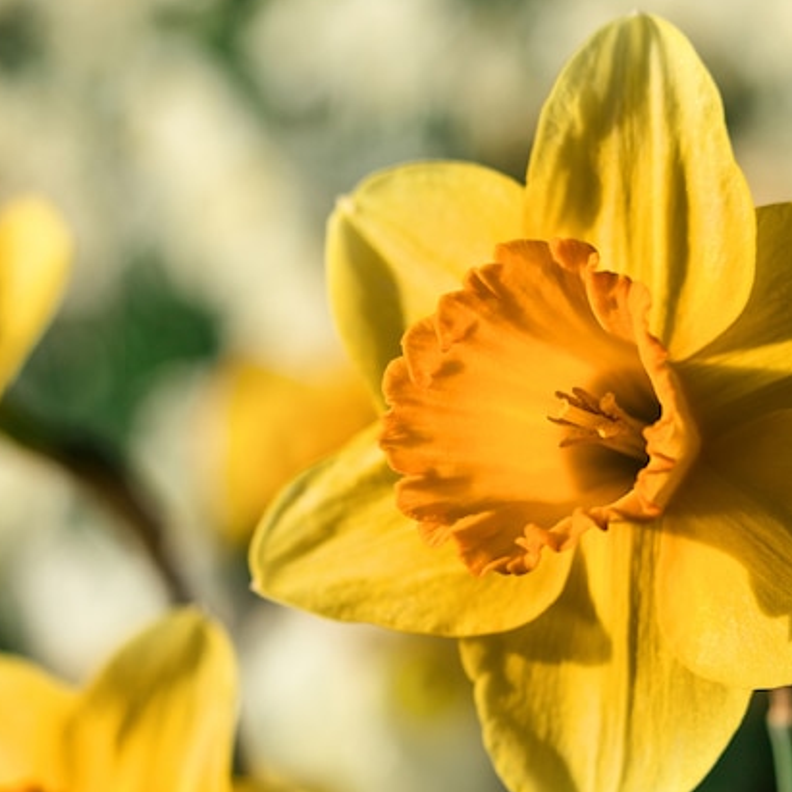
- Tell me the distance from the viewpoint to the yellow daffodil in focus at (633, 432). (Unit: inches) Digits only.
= 10.2
